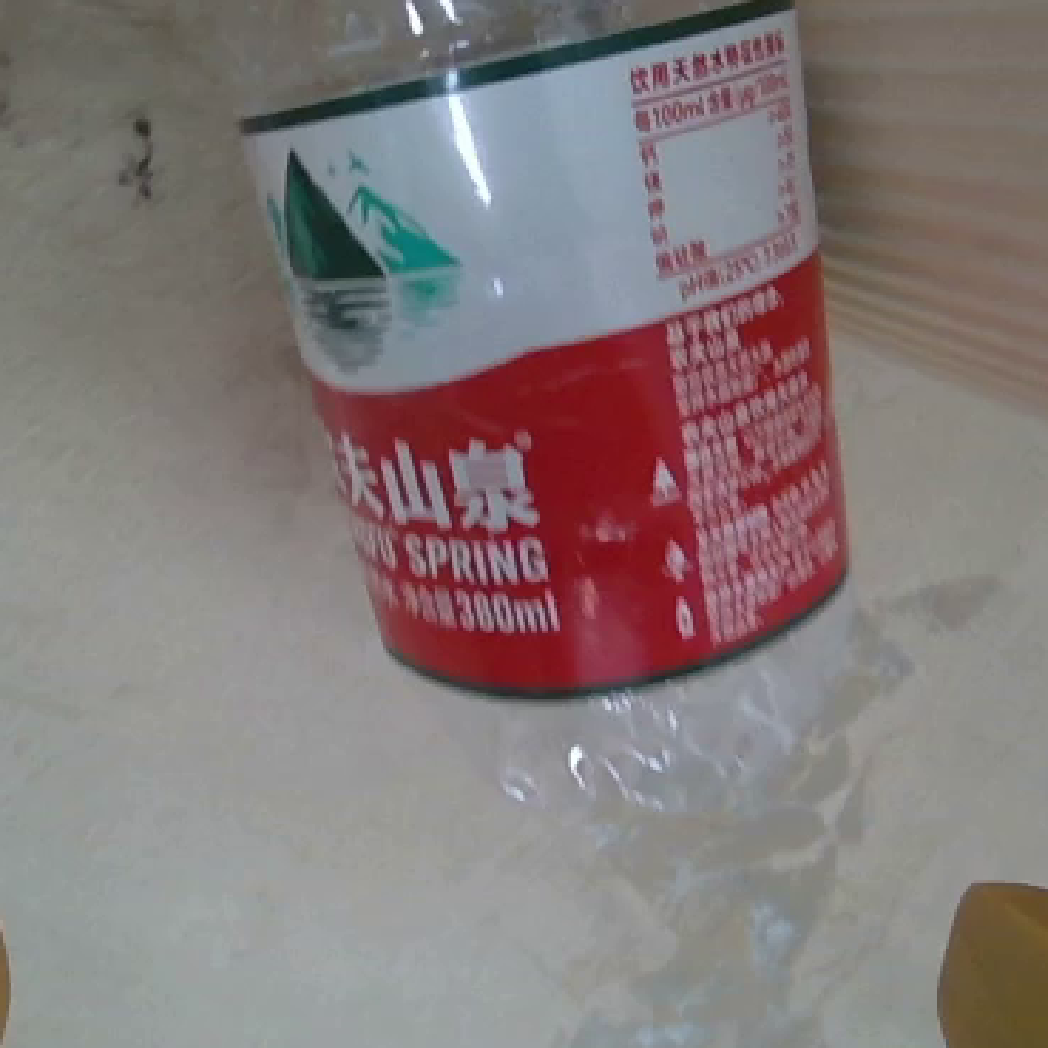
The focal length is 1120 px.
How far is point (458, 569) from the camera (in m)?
0.117
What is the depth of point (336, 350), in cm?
11.3
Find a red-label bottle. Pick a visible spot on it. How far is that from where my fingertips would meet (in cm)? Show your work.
Where the fingertips would meet: at (473, 936), depth ≈ 9.4 cm
Red-label bottle: at (558, 427), depth ≈ 10.7 cm
Forward = object depth − fingertip depth = 10.7 − 9.4 = 1.3 cm
Right of the fingertips ≈ 0.8 cm
Down from the fingertips ≈ -4.4 cm
Distance = √(forward² + right² + down²) = √(1.3² + 0.8² + (-4.4)²) = 4.7 cm
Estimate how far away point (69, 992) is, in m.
0.181
